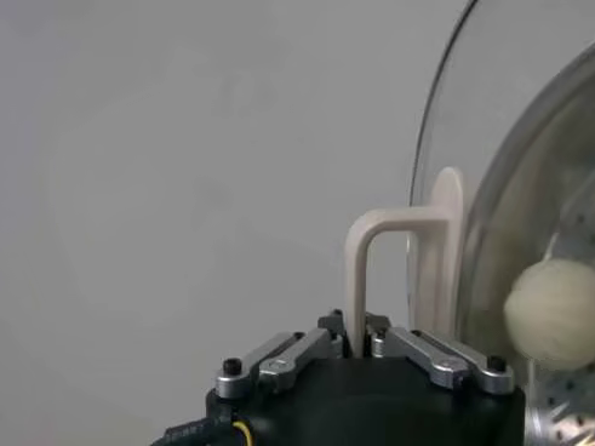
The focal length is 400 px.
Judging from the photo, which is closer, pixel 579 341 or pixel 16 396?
pixel 579 341

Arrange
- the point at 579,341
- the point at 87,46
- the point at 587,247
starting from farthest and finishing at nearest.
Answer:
the point at 87,46
the point at 587,247
the point at 579,341

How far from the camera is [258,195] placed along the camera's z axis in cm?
47.6

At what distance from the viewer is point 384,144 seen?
46.3cm

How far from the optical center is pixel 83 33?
457mm

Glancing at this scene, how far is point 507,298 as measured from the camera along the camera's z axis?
0.921 feet

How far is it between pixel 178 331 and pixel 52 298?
0.156 metres

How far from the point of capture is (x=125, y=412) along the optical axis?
0.528m

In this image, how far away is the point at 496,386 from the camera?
149 millimetres

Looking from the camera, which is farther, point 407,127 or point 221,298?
point 221,298

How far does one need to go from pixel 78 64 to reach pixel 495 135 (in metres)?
0.482

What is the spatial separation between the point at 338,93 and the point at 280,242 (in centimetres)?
18.7

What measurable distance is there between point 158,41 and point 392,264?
37.2 centimetres

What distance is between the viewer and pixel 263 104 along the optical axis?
1.506 ft

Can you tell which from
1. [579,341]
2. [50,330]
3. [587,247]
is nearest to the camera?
[579,341]

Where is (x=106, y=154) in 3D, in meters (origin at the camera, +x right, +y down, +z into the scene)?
(-0.219, -0.079, 0.476)

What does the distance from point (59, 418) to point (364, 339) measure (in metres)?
0.505

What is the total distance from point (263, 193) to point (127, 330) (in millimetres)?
241

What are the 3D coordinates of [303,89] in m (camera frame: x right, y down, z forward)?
(0.008, -0.152, 0.455)

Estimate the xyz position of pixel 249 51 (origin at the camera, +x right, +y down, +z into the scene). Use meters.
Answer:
(-0.053, -0.191, 0.450)

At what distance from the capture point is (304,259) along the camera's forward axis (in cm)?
48.8

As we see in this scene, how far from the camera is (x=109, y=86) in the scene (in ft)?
1.523

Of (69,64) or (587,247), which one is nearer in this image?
(587,247)
